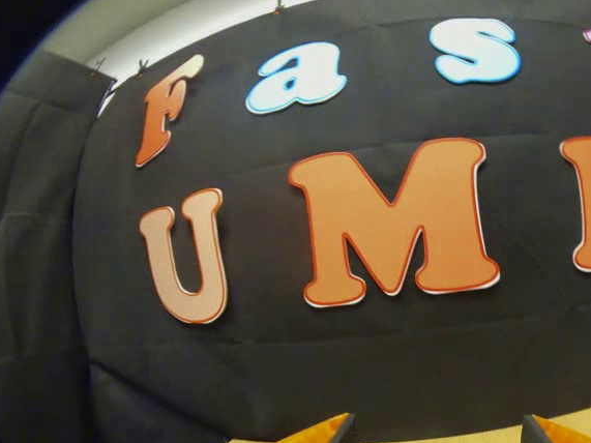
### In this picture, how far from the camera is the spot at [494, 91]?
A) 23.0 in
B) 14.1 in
A) 23.0 in

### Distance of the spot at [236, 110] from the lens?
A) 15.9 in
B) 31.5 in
B) 31.5 in

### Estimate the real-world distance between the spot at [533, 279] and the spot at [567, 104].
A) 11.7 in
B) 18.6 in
B) 18.6 in

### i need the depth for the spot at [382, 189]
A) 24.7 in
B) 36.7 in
A) 24.7 in

